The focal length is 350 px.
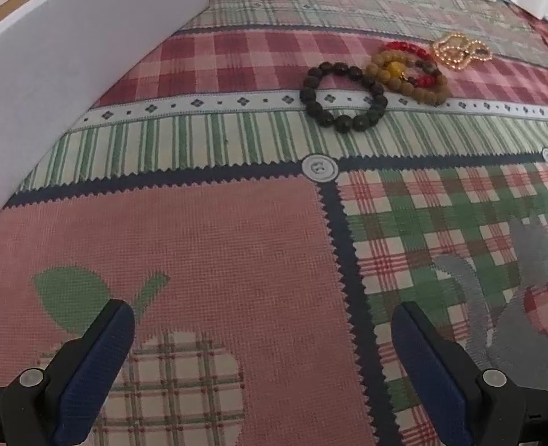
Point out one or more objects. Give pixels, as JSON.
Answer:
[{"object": "gold bead necklace", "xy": [460, 51]}, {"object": "brown wooden bead bracelet", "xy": [412, 80]}, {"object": "black bead bracelet", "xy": [345, 97]}, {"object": "red bead bracelet", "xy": [407, 48]}]

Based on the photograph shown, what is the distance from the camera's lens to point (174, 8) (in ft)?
0.825

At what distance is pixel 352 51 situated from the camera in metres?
0.284

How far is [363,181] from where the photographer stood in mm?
215

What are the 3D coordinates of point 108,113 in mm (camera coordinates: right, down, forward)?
(-118, -78, 220)

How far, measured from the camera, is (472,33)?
1.160 ft

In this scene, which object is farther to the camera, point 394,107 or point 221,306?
point 394,107

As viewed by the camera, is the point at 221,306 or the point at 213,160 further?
the point at 213,160

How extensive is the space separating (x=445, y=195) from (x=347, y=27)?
201 mm

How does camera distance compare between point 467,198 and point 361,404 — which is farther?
point 467,198

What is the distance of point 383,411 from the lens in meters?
0.149

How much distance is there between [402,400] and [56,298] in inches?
7.40

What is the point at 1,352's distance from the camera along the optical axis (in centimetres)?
13.7

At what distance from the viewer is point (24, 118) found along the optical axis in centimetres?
16.5

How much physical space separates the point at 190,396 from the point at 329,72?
0.246m

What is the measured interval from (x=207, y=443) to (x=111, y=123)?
0.205 m

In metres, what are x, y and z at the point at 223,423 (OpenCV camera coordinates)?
(-0.022, 0.093, 0.141)

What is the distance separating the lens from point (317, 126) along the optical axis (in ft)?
0.767
